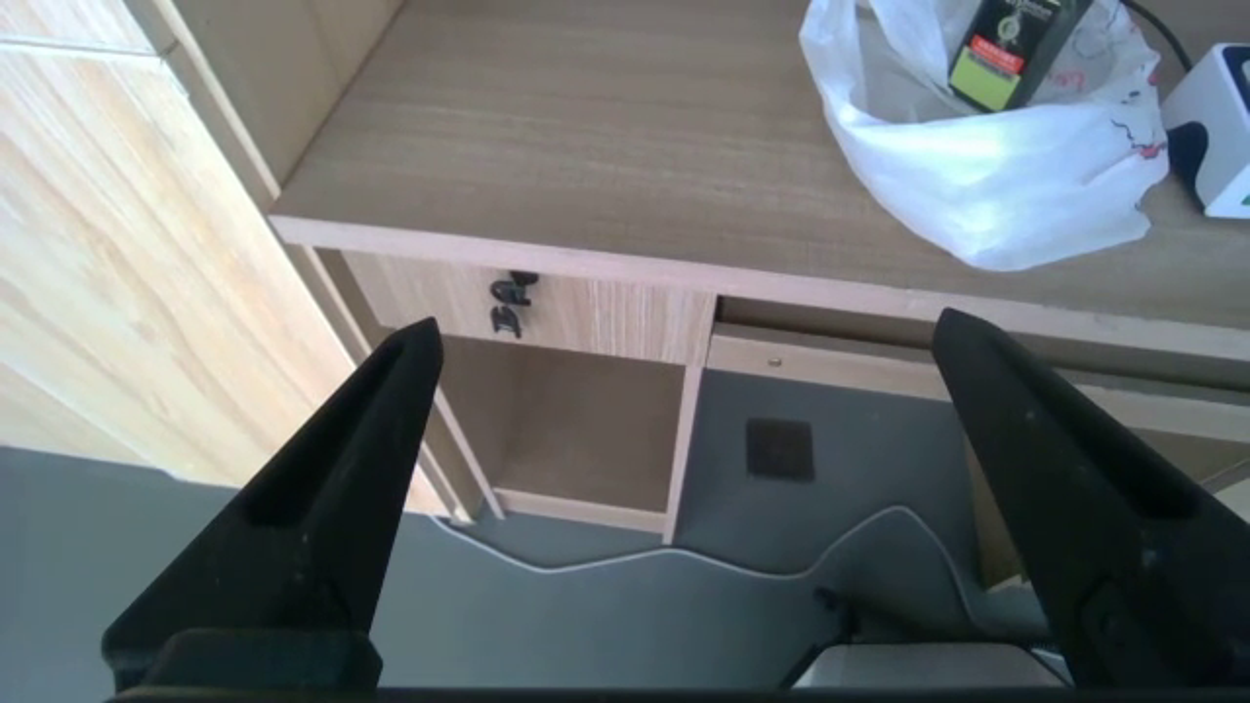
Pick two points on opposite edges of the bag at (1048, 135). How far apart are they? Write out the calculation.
True size: about 21.3 cm
Edge pixels: (834, 135), (1165, 135)
Size in pixels = 1165 - 834 = 331 px
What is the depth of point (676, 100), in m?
0.518
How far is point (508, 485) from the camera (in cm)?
96.3
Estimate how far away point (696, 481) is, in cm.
110.2
